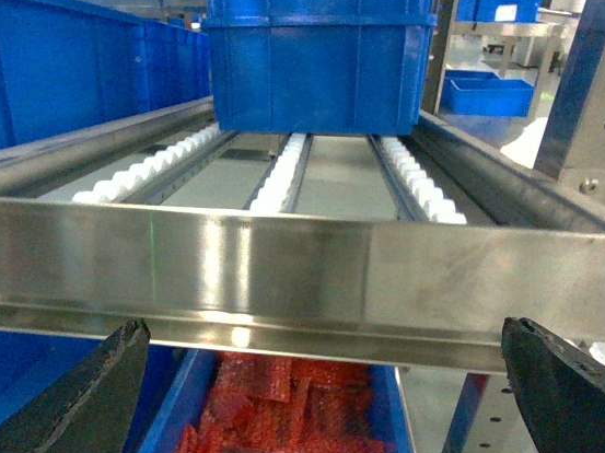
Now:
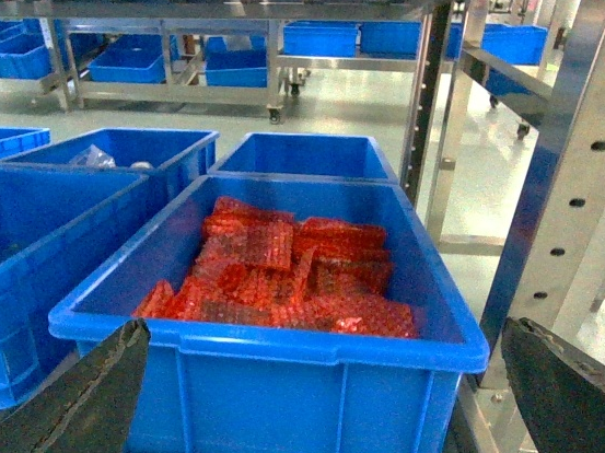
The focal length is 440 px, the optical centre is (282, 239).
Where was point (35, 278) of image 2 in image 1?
hidden
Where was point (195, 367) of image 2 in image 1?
out of view
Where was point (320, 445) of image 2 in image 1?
out of view
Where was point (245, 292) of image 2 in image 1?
[254, 432]
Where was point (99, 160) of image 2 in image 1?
hidden
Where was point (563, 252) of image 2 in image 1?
[490, 445]
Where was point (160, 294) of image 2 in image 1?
[187, 442]
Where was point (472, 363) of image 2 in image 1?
out of view
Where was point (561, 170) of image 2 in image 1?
[484, 401]
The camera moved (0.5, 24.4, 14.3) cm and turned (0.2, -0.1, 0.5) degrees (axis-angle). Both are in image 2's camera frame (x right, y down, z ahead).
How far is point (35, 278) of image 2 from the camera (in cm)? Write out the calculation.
Match in image 1: hidden, so can't triangulate
Estimated depth ≈ 47.2 cm
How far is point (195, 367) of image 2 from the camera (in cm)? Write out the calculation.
Match in image 1: out of view, so can't triangulate
Estimated depth ≈ 35.7 cm
